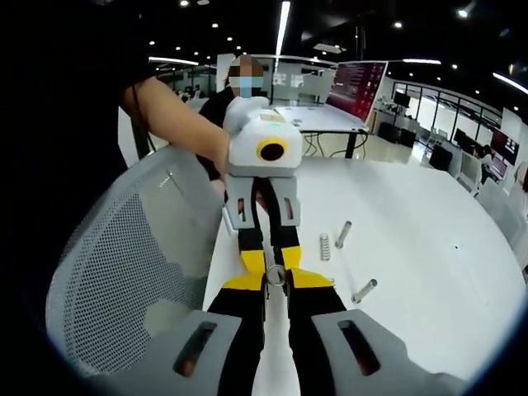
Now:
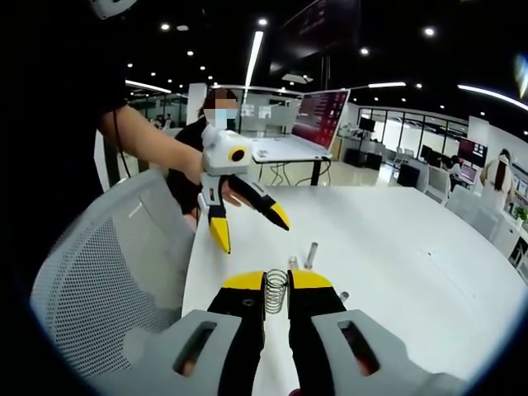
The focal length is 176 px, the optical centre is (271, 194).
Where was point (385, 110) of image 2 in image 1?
[420, 87]
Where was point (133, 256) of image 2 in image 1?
[159, 229]
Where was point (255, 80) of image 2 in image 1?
[285, 49]
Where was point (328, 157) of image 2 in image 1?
[365, 130]
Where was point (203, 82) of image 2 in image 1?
[231, 52]
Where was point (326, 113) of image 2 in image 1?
[362, 84]
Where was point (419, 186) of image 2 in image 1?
[451, 170]
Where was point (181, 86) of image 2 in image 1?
[208, 57]
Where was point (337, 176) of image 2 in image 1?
[371, 150]
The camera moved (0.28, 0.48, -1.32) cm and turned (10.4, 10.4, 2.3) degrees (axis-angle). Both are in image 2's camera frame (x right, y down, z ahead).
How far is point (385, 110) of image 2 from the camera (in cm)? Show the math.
In image 1: (420, 87)
Lens distortion: too large to triangulate
Depth by eye ≈ 468.1 cm
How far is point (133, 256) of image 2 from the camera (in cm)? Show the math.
In image 1: (159, 229)
Lens distortion: too large to triangulate
Depth by eye ≈ 18.4 cm
